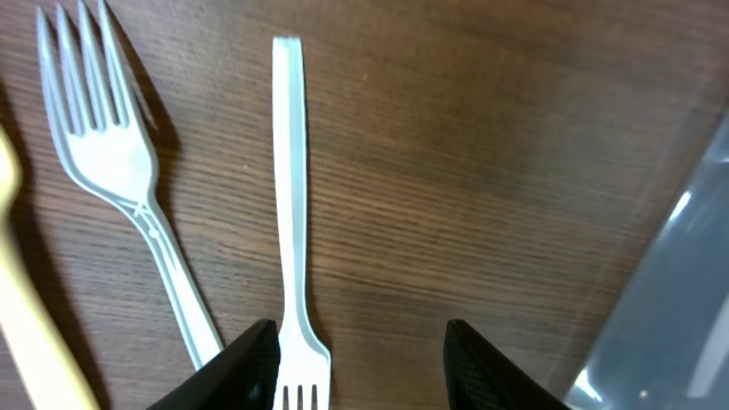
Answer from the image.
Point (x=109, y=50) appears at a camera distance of 114 millimeters.
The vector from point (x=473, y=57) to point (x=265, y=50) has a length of 70 millimeters.
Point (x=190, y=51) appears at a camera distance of 119 millimeters.
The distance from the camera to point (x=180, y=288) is 144 millimeters.
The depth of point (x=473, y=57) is 126 millimeters.
